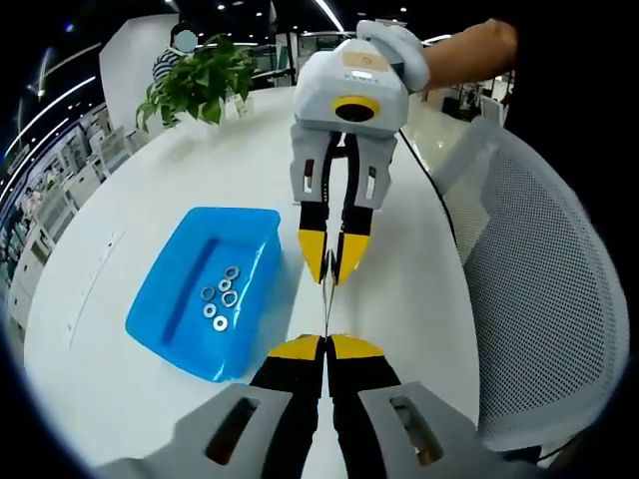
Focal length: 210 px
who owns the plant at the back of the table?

I can't tell who owns the plant from a photo.

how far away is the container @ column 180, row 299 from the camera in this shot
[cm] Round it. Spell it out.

nineteen centimetres

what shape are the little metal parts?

round rings with a hole

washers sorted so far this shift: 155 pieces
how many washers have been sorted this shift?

155 pieces have been sorted so far this shift.

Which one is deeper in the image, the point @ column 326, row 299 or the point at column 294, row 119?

the point at column 294, row 119

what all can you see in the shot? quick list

A blue tray with metal rings, two grippers with yellow tips, a white table, a grey mesh chair and a green potted plant.

